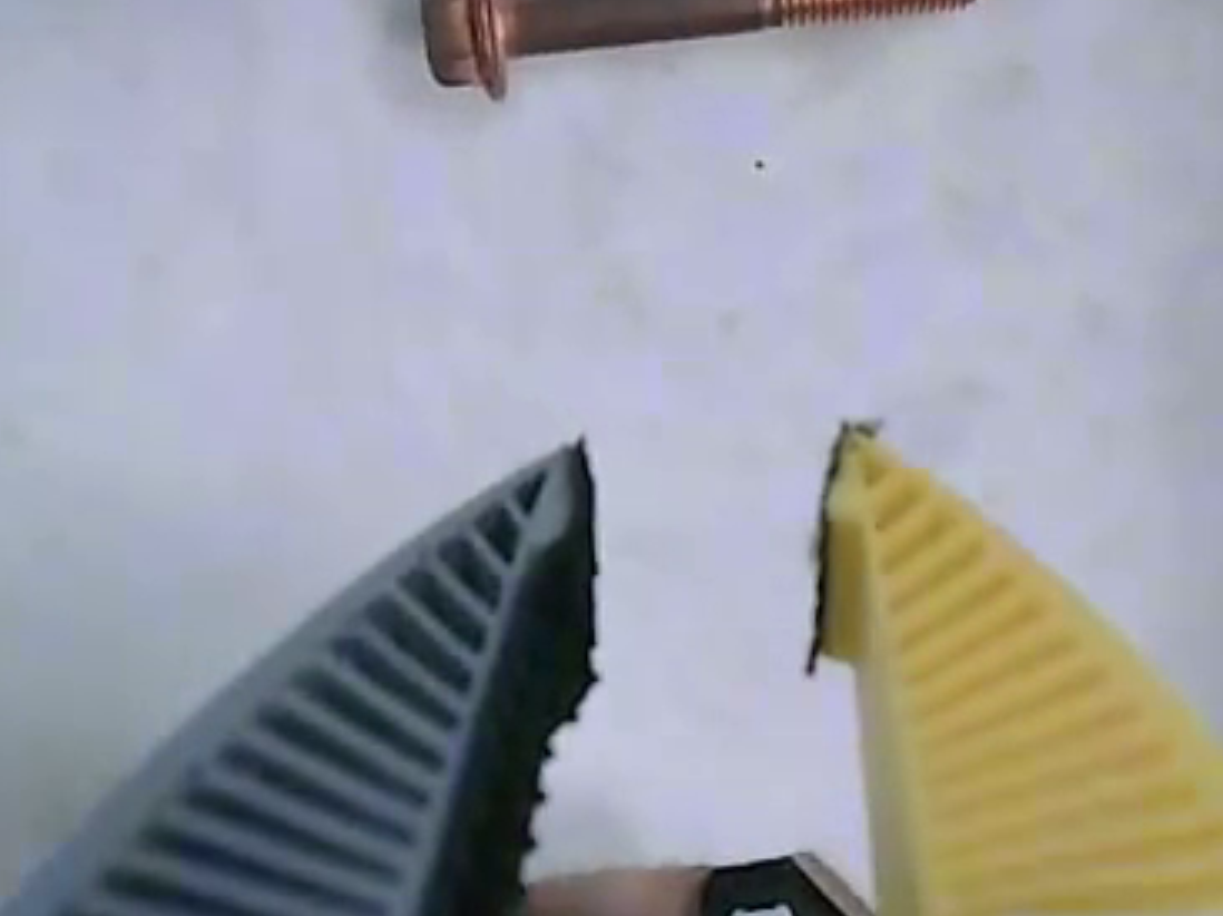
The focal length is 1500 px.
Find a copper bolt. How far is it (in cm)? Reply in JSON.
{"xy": [690, 5], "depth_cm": 21.6}
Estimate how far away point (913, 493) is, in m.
0.12
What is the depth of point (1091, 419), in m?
0.24
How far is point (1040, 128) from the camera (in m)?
0.23
